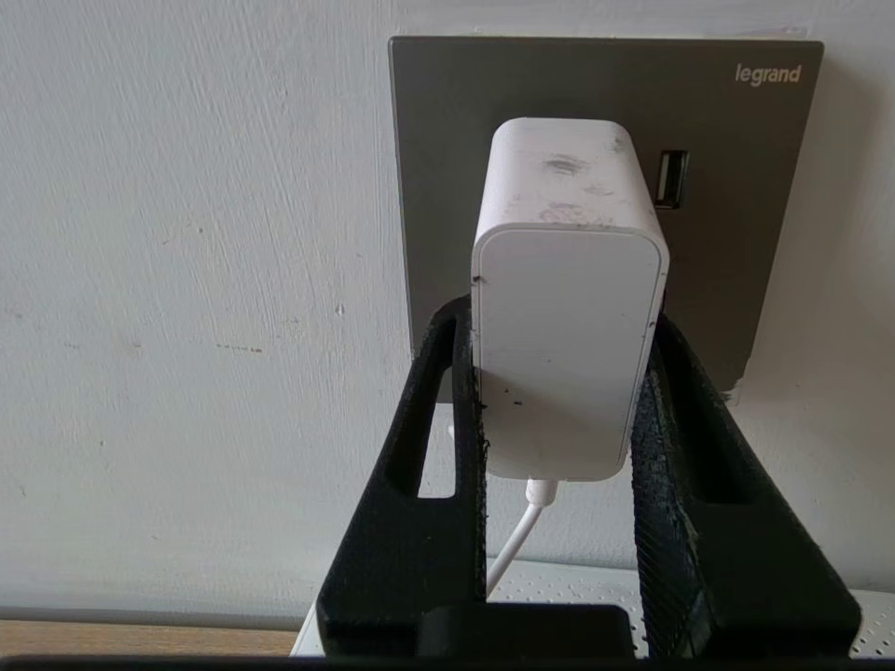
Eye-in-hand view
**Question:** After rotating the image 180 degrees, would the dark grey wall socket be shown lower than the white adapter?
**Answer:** yes

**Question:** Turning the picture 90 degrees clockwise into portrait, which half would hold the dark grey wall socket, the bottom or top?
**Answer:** bottom

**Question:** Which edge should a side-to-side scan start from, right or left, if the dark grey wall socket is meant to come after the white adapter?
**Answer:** left

